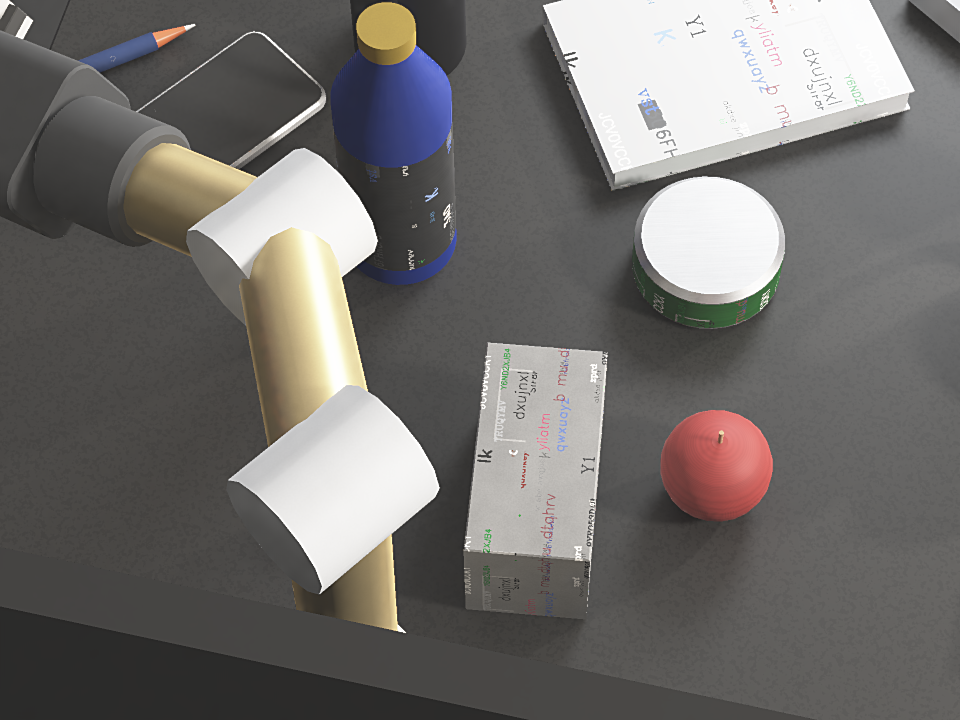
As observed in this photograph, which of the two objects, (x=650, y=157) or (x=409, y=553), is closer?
(x=409, y=553)

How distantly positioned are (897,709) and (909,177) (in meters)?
0.333

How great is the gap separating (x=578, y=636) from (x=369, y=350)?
209 mm

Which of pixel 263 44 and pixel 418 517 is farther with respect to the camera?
pixel 263 44

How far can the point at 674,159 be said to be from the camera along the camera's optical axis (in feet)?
4.668

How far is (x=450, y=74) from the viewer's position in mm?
1471

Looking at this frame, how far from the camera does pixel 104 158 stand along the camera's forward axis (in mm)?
1045

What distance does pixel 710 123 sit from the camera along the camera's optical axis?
56.23 inches

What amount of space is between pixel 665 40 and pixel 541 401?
0.292m

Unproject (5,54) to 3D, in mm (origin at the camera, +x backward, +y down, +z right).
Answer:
(-1082, -135, -210)

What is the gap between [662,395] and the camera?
1.360m

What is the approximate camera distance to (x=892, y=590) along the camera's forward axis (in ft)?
4.266

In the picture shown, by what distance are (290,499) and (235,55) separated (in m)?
0.625

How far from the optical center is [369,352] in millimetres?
1376

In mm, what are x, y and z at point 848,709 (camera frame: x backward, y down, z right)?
(-1267, 181, 191)

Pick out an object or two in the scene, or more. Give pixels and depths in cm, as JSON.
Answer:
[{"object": "marker", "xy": [132, 49], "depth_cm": 147.0}, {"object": "bottle", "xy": [397, 146], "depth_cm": 127.8}]

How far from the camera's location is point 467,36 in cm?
148.5

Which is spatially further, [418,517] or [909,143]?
[909,143]
